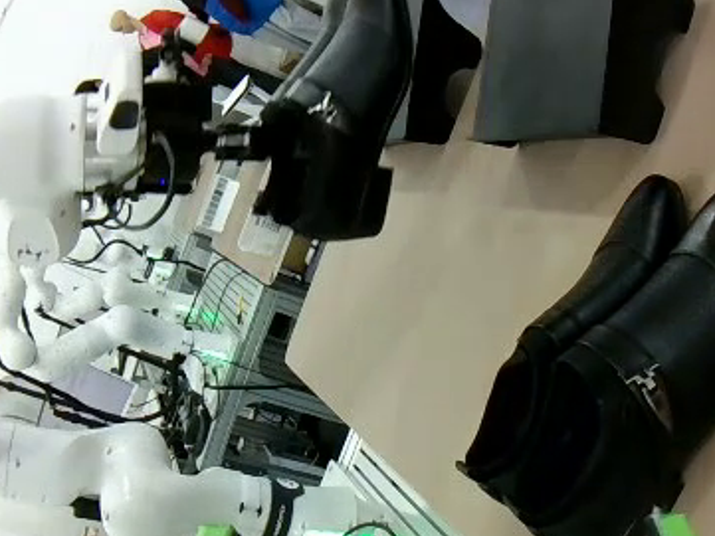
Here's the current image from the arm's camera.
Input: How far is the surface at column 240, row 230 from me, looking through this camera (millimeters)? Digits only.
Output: 2396
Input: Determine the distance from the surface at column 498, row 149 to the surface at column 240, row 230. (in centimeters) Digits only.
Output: 167.2
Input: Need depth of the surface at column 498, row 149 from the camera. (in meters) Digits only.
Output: 0.820
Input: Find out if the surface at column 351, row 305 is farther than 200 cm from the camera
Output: no
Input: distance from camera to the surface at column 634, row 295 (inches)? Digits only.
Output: 17.5
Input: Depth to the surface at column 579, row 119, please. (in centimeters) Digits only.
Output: 57.7
